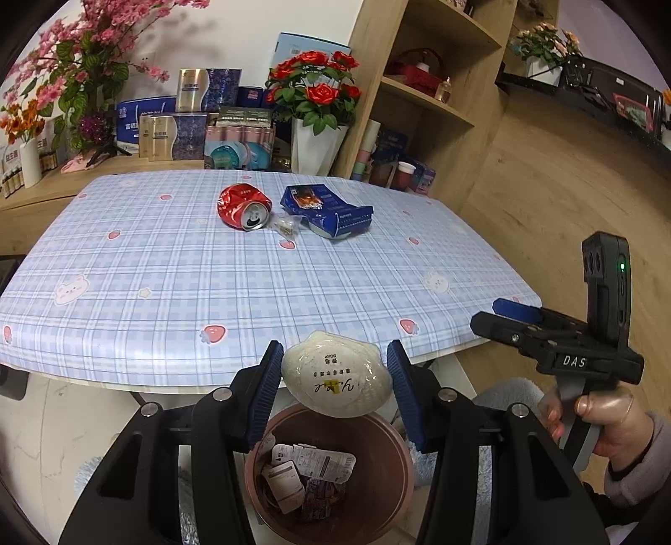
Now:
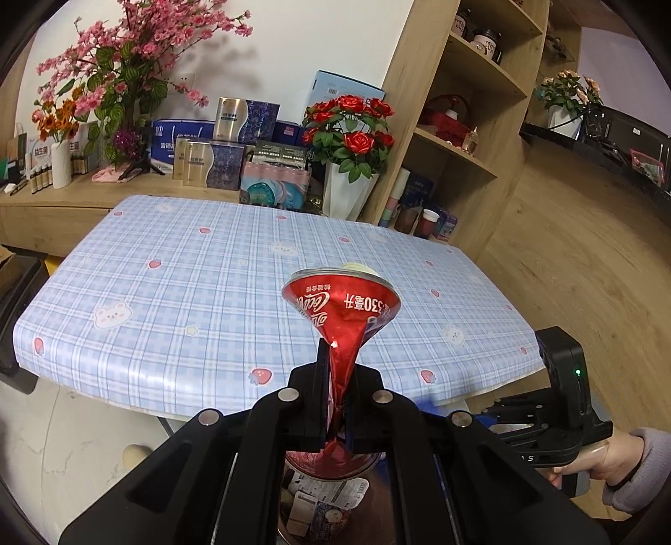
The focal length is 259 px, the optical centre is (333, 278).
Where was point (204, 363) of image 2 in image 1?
[155, 325]
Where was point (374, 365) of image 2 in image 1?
[346, 317]
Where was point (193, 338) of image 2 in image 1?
[146, 300]
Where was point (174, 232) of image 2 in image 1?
[135, 203]
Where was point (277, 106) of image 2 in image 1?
[238, 71]
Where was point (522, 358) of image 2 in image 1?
hidden
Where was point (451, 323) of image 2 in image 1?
[433, 271]
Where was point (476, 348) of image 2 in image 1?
[463, 296]
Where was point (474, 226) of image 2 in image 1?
[453, 177]
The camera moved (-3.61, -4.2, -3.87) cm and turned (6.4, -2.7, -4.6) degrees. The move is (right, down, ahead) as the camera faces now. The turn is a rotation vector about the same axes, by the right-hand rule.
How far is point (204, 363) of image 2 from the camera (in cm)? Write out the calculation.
Match in image 1: (155, 325)
Lens distortion: too large to triangulate
Estimated depth ≈ 28.3 cm
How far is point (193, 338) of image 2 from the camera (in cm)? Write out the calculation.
Match in image 1: (146, 300)
Lens distortion: too large to triangulate
Estimated depth ≈ 30.7 cm
